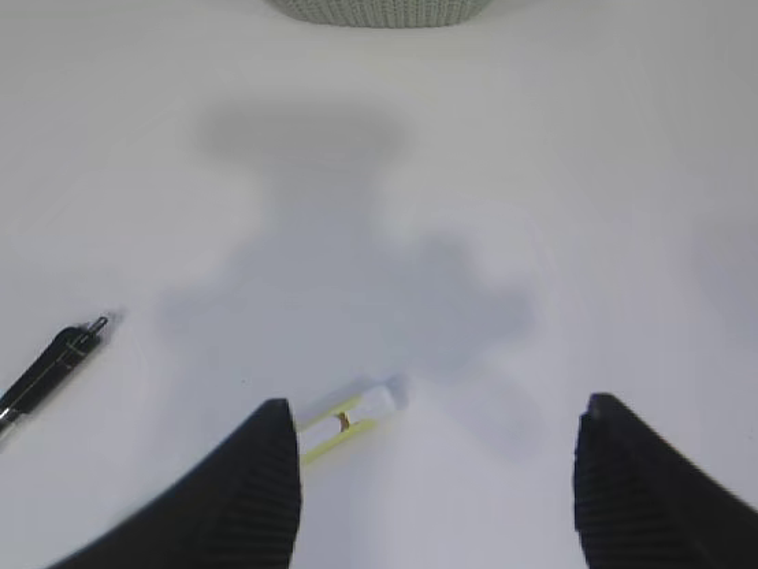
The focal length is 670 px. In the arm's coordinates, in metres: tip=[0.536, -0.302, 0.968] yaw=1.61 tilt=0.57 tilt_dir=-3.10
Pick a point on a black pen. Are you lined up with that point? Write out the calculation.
Black pen: pixel (74, 342)
Where the gripper would land: (428, 389)
Offset right in the image: about -0.153 m
Offset up in the image: about 0.023 m
Image right, in the arm's axes = (cos(yaw), sin(yaw)) = (cos(1.61), sin(1.61)) = (-0.039, 0.999)
Image up, in the arm's axes = (-sin(yaw), cos(yaw)) = (-0.999, -0.039)
Move = offset right * image right + offset up * image up = -0.153 * (-0.039, 0.999) + 0.023 * (-0.999, -0.039) = (-0.017, -0.154) m
Target = tip + move = (0.536, -0.302) + (-0.017, -0.154) = (0.519, -0.456) m
Length of the move = sqrt((-0.017)^2 + (-0.154)^2) = 0.155 m
Lined up (within 0.02 m)? 0.155 >= 0.02, so no
